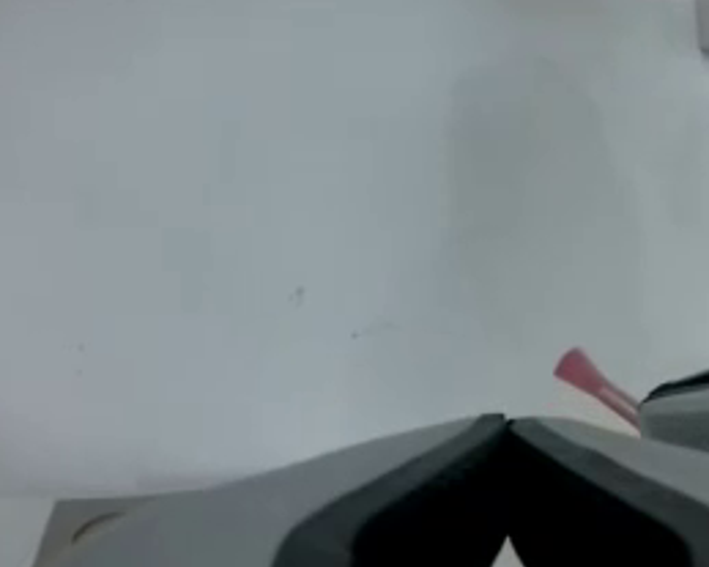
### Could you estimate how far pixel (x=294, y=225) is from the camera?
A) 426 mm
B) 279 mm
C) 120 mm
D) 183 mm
A

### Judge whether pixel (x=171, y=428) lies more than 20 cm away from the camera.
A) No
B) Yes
B

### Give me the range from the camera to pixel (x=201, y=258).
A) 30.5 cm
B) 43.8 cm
B

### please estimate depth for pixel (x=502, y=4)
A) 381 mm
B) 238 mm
A

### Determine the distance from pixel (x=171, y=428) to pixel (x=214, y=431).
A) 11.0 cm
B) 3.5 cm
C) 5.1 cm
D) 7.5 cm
C

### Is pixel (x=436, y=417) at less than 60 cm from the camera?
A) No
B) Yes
B

